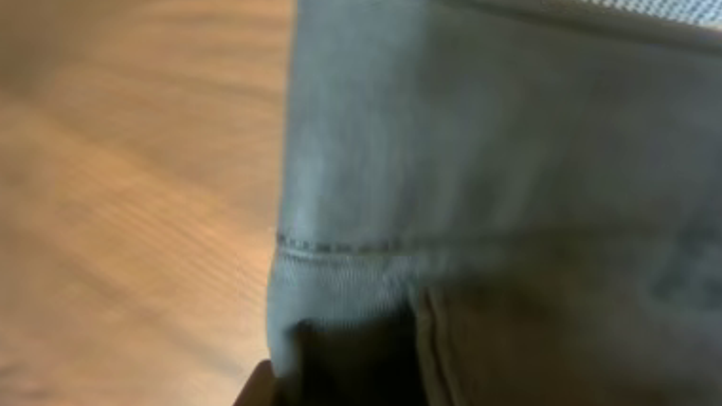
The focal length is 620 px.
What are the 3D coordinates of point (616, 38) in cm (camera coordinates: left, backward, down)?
(-9.1, -22.9, -5.9)

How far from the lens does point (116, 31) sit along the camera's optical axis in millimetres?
304

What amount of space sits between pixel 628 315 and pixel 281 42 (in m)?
0.180

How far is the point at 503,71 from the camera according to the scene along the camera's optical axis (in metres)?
0.238

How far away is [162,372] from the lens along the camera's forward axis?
0.331 m

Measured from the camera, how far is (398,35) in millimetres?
239

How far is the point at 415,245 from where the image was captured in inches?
9.52

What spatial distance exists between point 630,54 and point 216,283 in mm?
209

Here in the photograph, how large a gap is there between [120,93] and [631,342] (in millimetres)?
260

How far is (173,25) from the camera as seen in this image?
292mm

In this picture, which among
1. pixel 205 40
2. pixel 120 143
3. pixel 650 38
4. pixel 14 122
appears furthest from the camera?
pixel 14 122

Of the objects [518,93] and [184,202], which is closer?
[518,93]

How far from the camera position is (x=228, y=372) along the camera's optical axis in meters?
0.315

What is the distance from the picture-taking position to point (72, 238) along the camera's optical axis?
33.8cm

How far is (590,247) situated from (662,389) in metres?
0.058

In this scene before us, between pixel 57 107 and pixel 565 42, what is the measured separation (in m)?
0.262

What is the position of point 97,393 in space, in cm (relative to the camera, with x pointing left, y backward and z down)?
(15.5, -35.1, 11.2)

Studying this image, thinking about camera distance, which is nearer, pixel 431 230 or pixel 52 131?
pixel 431 230

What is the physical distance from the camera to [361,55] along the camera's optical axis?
242mm

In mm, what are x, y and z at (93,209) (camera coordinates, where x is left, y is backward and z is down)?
(149, -329, 4)

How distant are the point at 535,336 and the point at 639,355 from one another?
3.8 centimetres

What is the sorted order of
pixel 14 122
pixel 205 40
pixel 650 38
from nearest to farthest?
pixel 650 38
pixel 205 40
pixel 14 122

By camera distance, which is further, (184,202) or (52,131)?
(52,131)
